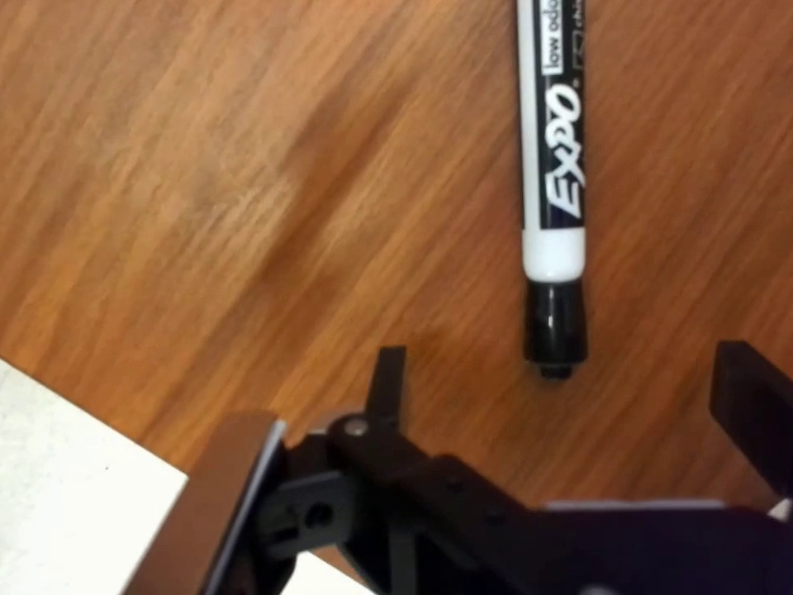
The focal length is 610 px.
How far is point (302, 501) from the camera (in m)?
0.108
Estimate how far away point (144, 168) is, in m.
0.173
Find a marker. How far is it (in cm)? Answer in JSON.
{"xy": [554, 165], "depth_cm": 15.7}
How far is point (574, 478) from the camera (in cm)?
18.7
